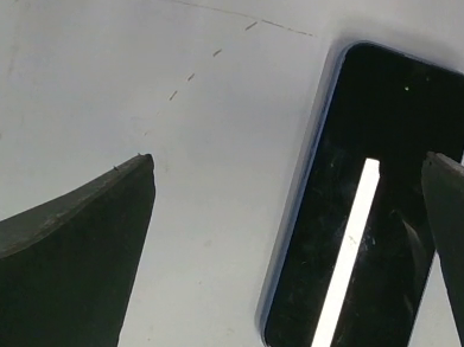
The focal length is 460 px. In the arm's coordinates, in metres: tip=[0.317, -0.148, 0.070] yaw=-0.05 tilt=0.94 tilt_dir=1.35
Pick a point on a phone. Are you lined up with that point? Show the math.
Phone: at (373, 206)
Spot straight below the gripper: (253, 152)
Offset right in the image ≈ 0.056 m
Offset up in the image ≈ -0.026 m
Image right, in the arm's axes = (cos(yaw), sin(yaw)) = (cos(-0.05), sin(-0.05)) = (0.999, -0.050)
Image up, in the arm's axes = (-sin(yaw), cos(yaw)) = (0.050, 0.999)
Move = offset right · image right + offset up · image up = 0.056 · (0.999, -0.050) + (-0.026) · (0.050, 0.999) = (0.055, -0.029) m
Goal = tip + move = (0.317, -0.148) + (0.055, -0.029) = (0.372, -0.177) m
Distance to move = √(0.055² + (-0.029)²) = 0.062 m
Lined up (within 0.02 m)? 0.062 ≥ 0.02, so no
